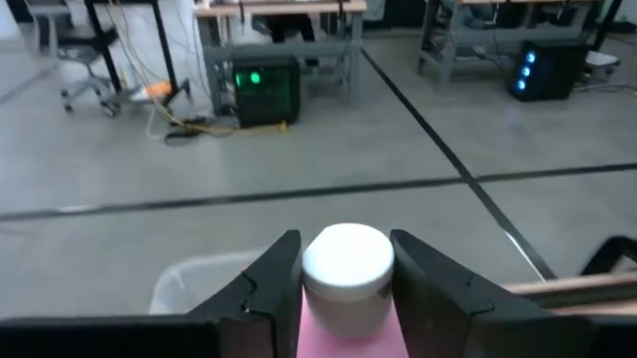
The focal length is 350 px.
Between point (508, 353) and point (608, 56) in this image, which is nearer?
point (508, 353)

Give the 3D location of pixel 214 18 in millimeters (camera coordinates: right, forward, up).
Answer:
(-801, 2673, 1231)

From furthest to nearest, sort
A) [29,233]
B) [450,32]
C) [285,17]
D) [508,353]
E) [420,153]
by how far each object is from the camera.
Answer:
[450,32], [285,17], [420,153], [29,233], [508,353]

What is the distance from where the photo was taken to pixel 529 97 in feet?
10.95

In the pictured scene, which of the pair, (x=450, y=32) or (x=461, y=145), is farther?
(x=450, y=32)

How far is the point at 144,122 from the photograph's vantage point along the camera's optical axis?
2982 millimetres

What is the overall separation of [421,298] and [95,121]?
3.54m

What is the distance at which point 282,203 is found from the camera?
2083mm

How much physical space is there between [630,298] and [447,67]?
130.30 inches

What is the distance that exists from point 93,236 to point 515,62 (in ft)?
12.65

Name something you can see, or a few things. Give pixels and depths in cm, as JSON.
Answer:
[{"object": "white cap", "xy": [347, 271], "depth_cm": 9.0}]

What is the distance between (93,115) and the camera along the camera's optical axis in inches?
121.37

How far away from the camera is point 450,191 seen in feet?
7.15

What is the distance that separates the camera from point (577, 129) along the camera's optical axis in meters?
2.87

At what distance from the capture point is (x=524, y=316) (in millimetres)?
54

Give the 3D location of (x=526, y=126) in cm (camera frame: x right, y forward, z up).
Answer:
(176.3, 293.4, 44.3)

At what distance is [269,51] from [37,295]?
2182 mm

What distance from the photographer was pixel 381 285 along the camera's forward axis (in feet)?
0.30
